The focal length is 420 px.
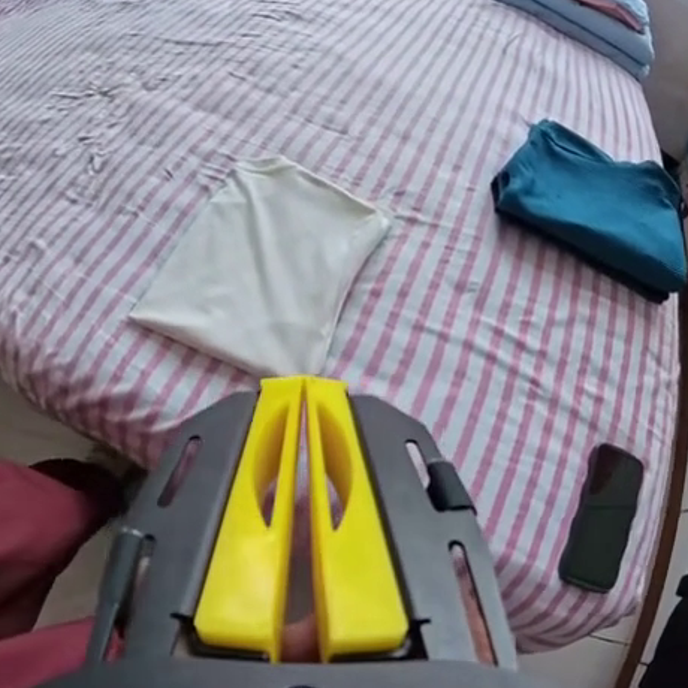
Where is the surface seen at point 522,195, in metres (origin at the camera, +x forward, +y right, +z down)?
(0.635, 0.292, -0.244)

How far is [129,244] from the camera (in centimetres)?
59.4

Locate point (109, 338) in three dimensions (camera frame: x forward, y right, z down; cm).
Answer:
(52.1, -32.0, -1.3)

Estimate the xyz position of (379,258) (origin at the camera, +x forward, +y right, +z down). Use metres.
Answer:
(0.632, 0.054, -0.131)

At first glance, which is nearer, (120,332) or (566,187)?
(120,332)

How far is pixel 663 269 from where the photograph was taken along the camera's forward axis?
0.597m

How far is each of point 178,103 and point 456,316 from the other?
68.7 cm

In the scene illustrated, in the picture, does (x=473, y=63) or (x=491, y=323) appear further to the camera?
(x=473, y=63)

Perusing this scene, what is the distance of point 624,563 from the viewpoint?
1.567ft

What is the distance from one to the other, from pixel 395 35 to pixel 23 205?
37.65 inches

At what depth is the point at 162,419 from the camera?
1.591ft

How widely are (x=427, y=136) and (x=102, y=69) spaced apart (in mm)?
783

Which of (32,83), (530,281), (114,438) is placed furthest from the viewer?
(32,83)

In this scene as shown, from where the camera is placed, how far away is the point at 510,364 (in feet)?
1.878

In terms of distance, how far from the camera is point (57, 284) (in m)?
0.549

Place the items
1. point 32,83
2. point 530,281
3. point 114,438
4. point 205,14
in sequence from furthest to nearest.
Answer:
point 205,14, point 32,83, point 530,281, point 114,438

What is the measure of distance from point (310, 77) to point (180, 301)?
0.604 m

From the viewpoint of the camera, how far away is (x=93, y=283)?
0.557m

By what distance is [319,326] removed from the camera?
21.06 inches

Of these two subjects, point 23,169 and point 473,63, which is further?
point 473,63

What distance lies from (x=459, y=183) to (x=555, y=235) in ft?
0.629

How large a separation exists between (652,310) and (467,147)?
46.0 cm

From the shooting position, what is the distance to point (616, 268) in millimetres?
642
